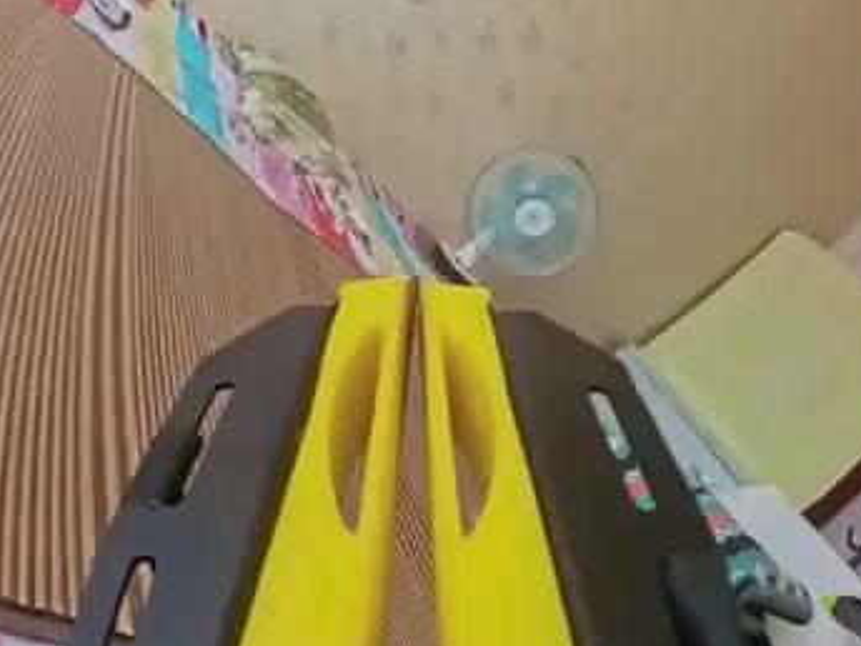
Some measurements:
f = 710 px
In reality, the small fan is 39 centimetres wide.
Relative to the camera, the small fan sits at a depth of 213 centimetres.
